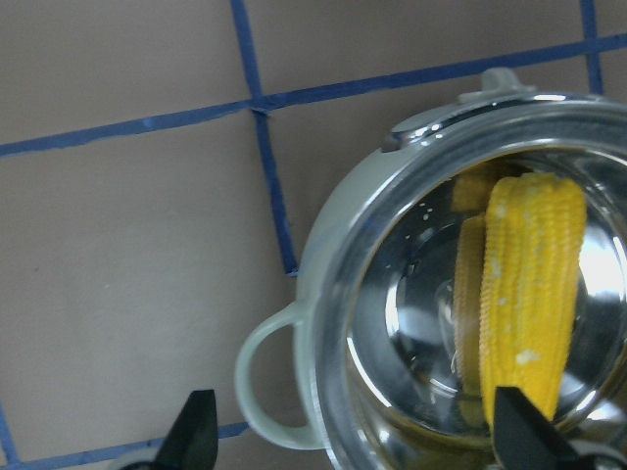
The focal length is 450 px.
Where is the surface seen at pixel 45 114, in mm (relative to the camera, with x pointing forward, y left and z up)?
(338, 204, 90)

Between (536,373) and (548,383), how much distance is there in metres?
0.01

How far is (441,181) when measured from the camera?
227 mm

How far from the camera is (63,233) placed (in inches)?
13.87

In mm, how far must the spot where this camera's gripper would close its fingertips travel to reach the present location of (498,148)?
144

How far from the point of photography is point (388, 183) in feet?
0.72

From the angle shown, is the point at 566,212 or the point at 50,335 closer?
the point at 566,212

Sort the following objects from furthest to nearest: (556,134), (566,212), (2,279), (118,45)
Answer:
1. (2,279)
2. (118,45)
3. (566,212)
4. (556,134)

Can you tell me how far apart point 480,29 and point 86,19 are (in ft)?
0.95

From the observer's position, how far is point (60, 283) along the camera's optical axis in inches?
14.11

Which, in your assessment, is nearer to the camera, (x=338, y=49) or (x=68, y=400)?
(x=338, y=49)

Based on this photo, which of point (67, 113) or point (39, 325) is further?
point (39, 325)

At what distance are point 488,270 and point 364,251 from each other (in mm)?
102

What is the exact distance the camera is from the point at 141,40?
1.089 feet

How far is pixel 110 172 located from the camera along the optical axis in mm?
346

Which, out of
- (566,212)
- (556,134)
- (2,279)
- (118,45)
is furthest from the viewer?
(2,279)

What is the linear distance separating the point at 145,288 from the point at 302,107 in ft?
0.62

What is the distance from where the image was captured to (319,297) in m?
0.23

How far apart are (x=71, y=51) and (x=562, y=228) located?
0.35 metres

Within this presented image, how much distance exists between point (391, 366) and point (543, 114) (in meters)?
0.19

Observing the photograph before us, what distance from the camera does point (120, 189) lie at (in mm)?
348

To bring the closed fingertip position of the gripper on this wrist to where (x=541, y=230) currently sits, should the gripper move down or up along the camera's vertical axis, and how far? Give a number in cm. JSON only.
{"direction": "up", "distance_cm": 6.0}

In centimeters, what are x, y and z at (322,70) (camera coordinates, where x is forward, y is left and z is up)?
(33.6, -0.4, 12.1)

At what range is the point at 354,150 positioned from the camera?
34.5 centimetres

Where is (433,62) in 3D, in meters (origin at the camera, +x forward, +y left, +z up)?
(0.336, -0.086, 0.128)

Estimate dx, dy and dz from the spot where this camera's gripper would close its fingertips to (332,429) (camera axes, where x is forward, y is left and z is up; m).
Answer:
(0.072, 0.004, -0.042)

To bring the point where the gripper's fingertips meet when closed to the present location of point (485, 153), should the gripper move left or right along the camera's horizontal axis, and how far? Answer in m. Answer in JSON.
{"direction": "right", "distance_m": 0.072}
